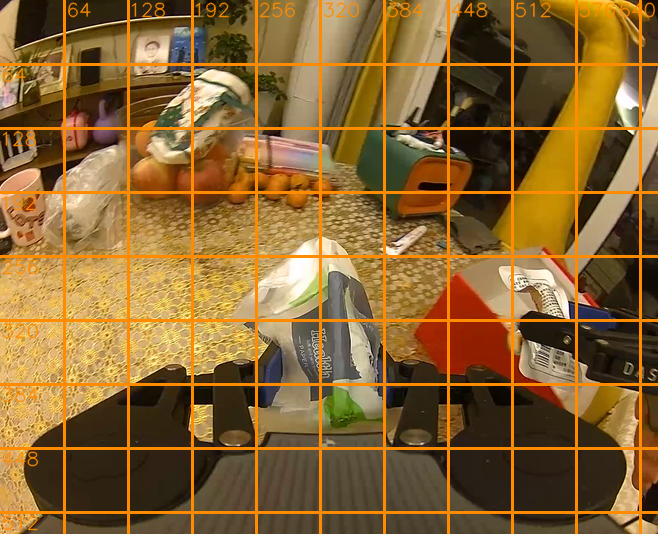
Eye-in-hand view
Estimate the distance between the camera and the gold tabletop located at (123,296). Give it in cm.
Roughly 30.6 centimetres from the viewpoint.

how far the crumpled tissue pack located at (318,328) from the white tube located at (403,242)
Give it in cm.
Roughly 39.9 centimetres.

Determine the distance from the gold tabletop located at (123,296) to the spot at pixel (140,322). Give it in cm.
4.8 centimetres

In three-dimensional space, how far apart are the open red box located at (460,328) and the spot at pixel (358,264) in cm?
That's roughly 18.4 centimetres.

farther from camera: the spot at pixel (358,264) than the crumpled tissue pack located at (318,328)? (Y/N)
Y

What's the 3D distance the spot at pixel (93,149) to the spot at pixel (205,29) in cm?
approx 89.0 centimetres

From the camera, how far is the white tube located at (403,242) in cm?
It's 49.4 centimetres away.

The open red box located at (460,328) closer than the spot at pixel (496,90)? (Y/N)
Y

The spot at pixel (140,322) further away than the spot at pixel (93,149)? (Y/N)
N

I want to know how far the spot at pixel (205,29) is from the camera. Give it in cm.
It's about 120.8 centimetres away.

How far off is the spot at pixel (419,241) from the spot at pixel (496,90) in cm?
About 198.3 centimetres.

